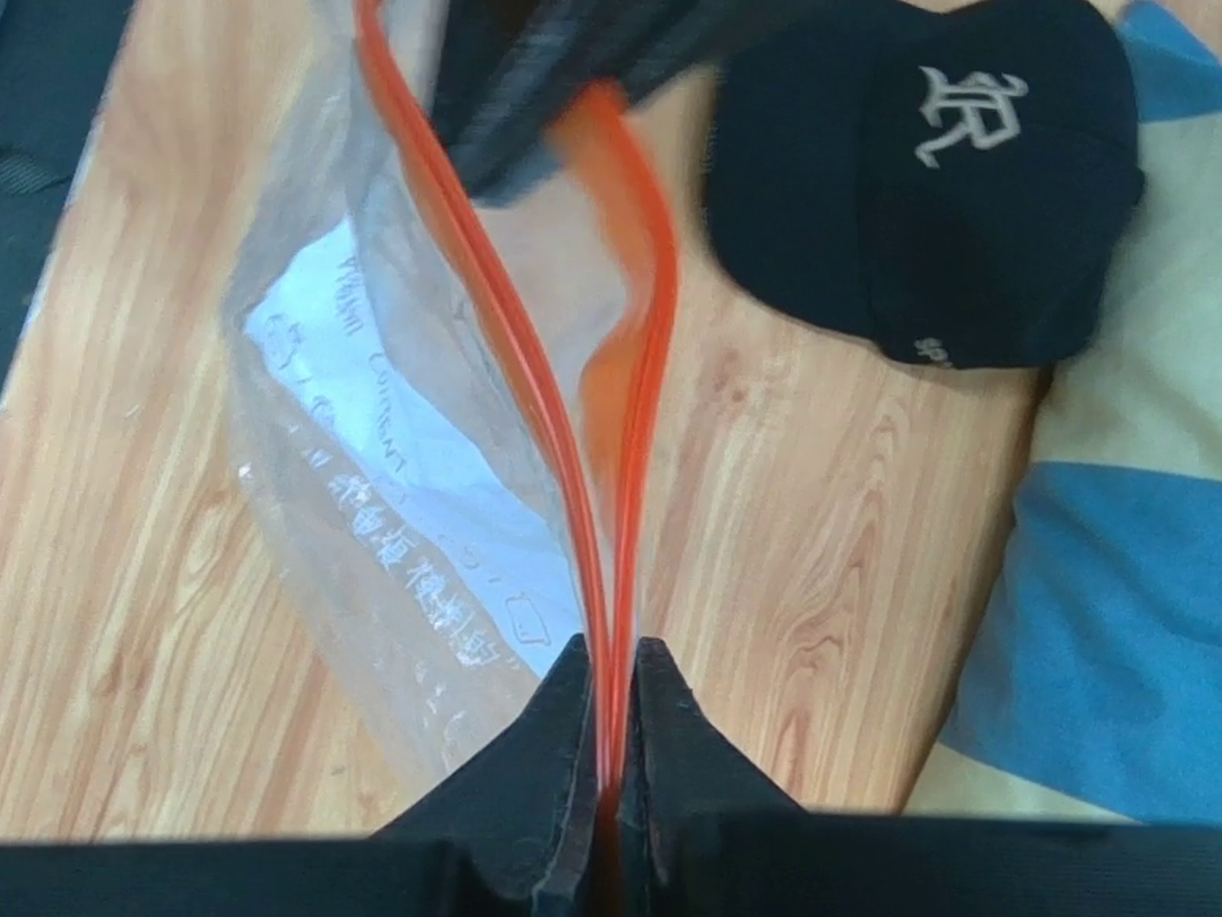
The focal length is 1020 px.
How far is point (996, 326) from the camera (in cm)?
48.6
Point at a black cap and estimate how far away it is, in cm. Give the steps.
Position in the image: (940, 174)
Edge pixels: (700, 184), (1141, 172)
Span in the image = √((1141 − 700)² + (184 − 172)²) = 441 px
Real span ≈ 20.6 cm
Depth = focal length × real span ÷ span in the image = 1020 × 20.6 ÷ 441 = 47.6 cm
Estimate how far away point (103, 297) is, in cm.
34.6
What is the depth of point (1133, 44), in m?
0.560
